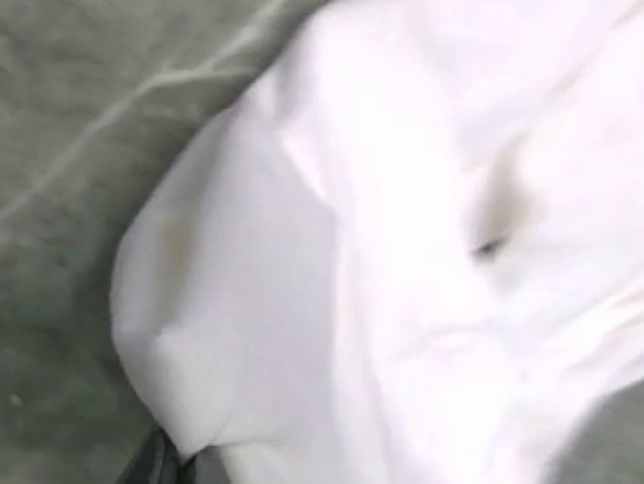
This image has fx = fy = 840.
<question>Estimate the camera's range to the spot at pixel (606, 348). Use centimeters. Answer in JSON.</question>
<answer>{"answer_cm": 41.4}</answer>
<question>I'm wondering how far the spot at pixel (148, 199) is from the spot at pixel (248, 312). Use centimeters. Answer in JSON.</question>
<answer>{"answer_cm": 4.5}</answer>
<question>Would you say the spot at pixel (13, 186) or the spot at pixel (628, 305) is farther from the camera? Answer in JSON.</question>
<answer>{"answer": "spot at pixel (628, 305)"}</answer>
<question>In this picture, how far from the camera is the spot at pixel (148, 199)? Use centimeters. Answer in JSON.</question>
<answer>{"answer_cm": 24.5}</answer>
